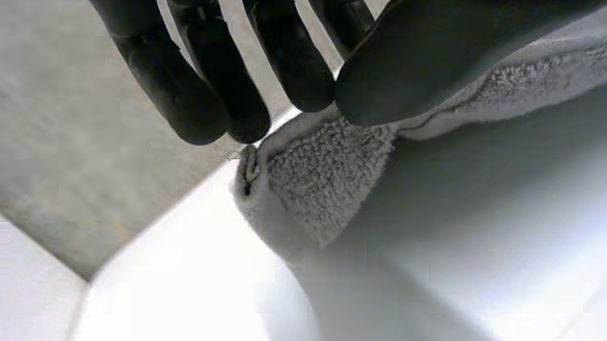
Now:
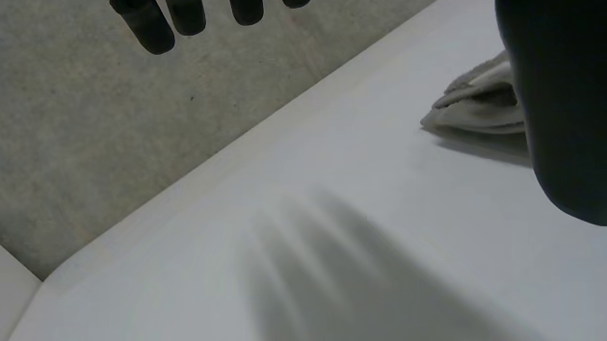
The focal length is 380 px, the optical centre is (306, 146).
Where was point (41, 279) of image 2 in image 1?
[87, 280]
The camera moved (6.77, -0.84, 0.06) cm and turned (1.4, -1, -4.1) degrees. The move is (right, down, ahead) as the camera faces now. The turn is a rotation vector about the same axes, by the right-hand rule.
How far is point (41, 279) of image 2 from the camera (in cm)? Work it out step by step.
Same point in image 1: (87, 280)
Lens distortion: small
With the camera's turn undone = (87, 280) rotated by (-1.4, 1, 4.1) degrees = (85, 273)
Disparity in x = 85 − 41 = 44 px
Pixels from centre = 85 − 306 = -221 px
Depth = (focal length × move right − pixels from centre × move ahead) ÷ disparity = (380 × 6.77 − (-221) × 0.06) ÷ 44 = (2572.6 − (-13.26)) ÷ 44 = 2585.86 ÷ 44 = 58.8 cm
